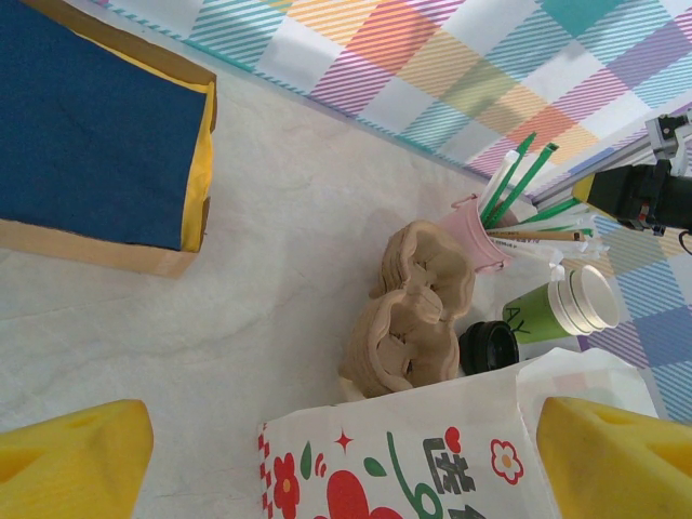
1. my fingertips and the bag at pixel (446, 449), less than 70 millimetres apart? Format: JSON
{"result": false}
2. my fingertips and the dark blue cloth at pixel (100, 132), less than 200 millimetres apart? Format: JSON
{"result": false}
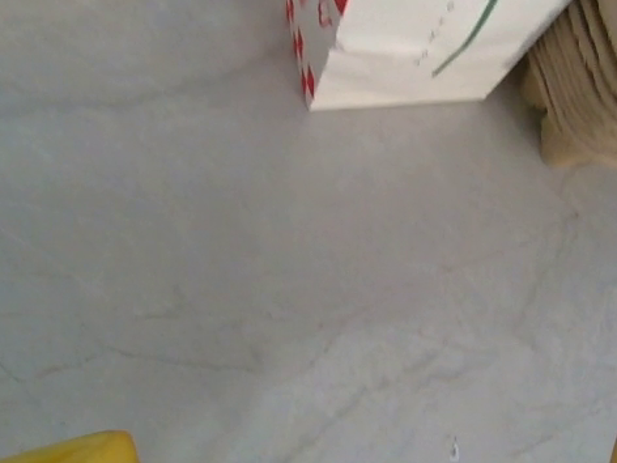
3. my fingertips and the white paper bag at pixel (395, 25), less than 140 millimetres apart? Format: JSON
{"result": false}
